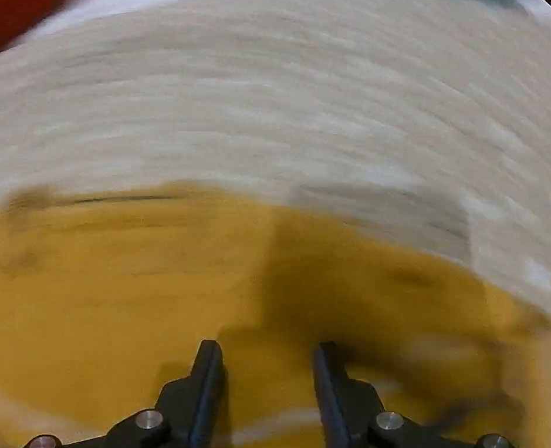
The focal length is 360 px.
The spot at pixel 453,242 — depth? Measure in inches. Number only. -> 6.5
Judging from the image, how far is the spot at pixel 453,242 from the spot at pixel 280,270? Measure in inches. Number only. -> 3.5
Any idea how far the spot at pixel 213,208 is from the spot at pixel 499,132? Measure in inches. Number only. -> 7.5
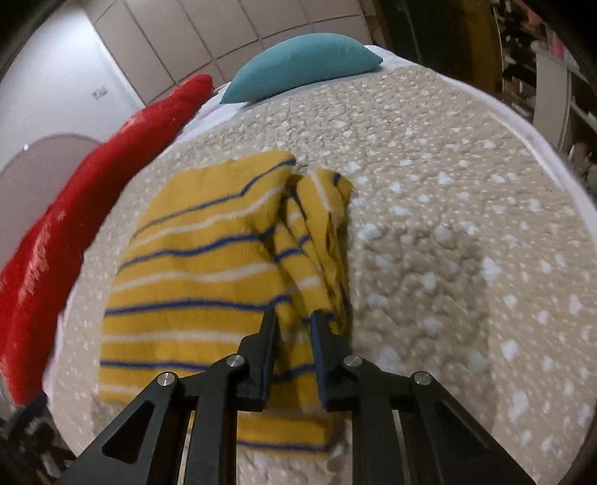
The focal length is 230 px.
The spot at pixel 467,285 — depth? Measure in inches. Number only. -> 4.7
Judging from the image, how far is the spot at pixel 467,285 from the spot at pixel 113,252? Measure in inches. Number only. -> 20.7
Any idea how far the spot at pixel 321,184 is from the spot at pixel 381,127? Measure in inches. Number only. -> 6.1
